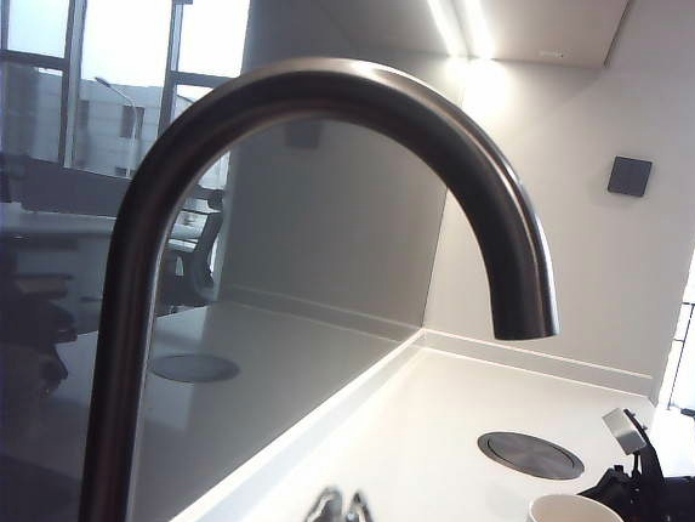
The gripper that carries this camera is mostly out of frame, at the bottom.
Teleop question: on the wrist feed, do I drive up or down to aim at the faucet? Up
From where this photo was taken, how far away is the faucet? 8.1 inches
